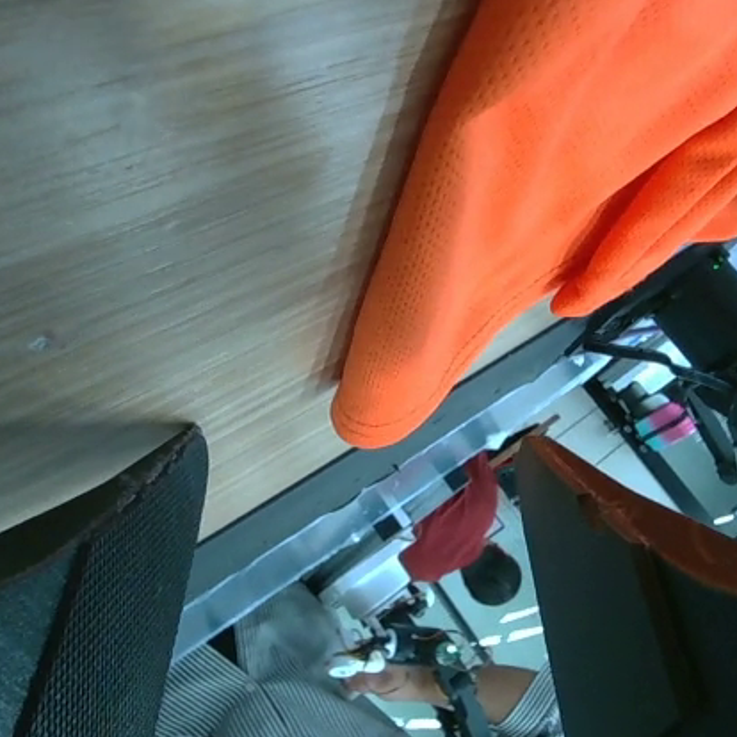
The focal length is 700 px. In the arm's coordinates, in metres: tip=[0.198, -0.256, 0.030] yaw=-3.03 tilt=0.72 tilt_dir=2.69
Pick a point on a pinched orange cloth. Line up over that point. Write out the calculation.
Pinched orange cloth: pixel (647, 61)
Where the gripper would land: (306, 357)
Offset right in the image ≈ 0.069 m
Offset up in the image ≈ 0.054 m
Image right, in the arm's axes = (cos(yaw), sin(yaw)) = (cos(-3.03), sin(-3.03)) = (-0.994, -0.111)
Image up, in the arm's axes = (-sin(yaw), cos(yaw)) = (0.111, -0.994)
Move = offset right · image right + offset up · image up = 0.069 · (-0.994, -0.111) + 0.054 · (0.111, -0.994) = (-0.063, -0.061) m
New position = tip + move = (0.198, -0.256) + (-0.063, -0.061) = (0.135, -0.317) m
Length of the move = √((-0.063)² + (-0.061)²) = 0.088 m
Lined up before the move (within 0.02 m)? 0.088 ≥ 0.02, so no
